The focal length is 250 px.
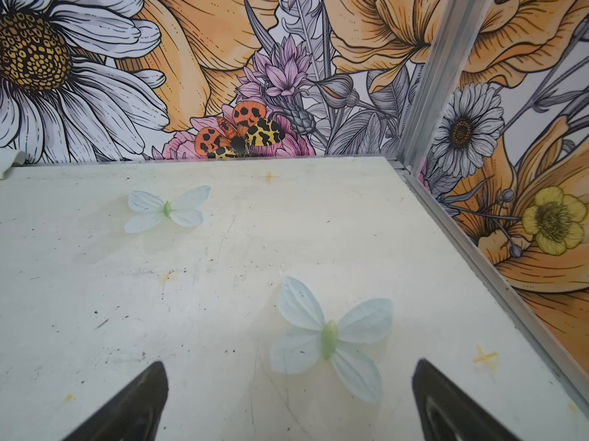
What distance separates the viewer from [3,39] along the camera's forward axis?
311mm

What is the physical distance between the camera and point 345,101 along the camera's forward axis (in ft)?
1.37

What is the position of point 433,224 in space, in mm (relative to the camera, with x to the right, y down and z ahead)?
(172, 6, 310)

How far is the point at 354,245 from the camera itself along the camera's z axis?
27.8 cm

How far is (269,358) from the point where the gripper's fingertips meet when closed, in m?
0.10

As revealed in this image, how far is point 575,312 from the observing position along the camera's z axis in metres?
0.24

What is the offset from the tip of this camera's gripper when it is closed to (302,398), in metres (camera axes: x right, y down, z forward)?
(0.008, 0.062, 0.075)

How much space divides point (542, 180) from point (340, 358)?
0.28 meters

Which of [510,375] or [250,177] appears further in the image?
[250,177]

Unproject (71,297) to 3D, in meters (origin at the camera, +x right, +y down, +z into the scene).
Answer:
(-0.200, 0.065, 0.214)

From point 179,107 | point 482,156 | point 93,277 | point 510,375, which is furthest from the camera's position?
point 179,107

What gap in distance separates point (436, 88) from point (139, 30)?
42.6 cm

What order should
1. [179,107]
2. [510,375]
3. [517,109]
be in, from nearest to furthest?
[510,375]
[517,109]
[179,107]

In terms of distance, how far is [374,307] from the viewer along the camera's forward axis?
0.22 meters

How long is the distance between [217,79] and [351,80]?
0.671 feet

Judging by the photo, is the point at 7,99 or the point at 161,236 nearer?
the point at 161,236

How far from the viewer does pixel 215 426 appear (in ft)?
0.50

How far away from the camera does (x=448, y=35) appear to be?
0.36 m

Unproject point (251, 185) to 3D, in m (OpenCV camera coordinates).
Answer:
(-0.061, -0.045, 0.354)

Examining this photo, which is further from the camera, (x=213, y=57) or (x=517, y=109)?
(x=213, y=57)

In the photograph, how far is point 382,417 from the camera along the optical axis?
16.2cm

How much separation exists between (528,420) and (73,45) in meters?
0.58

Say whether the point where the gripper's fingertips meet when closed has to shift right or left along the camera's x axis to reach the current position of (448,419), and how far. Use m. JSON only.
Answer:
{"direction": "right", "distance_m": 0.048}

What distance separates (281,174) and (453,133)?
27.2cm

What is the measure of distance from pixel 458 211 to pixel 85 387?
474 mm

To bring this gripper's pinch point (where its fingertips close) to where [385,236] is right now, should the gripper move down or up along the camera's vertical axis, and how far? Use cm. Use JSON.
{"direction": "up", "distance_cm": 3.7}

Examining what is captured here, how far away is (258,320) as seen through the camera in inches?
8.15
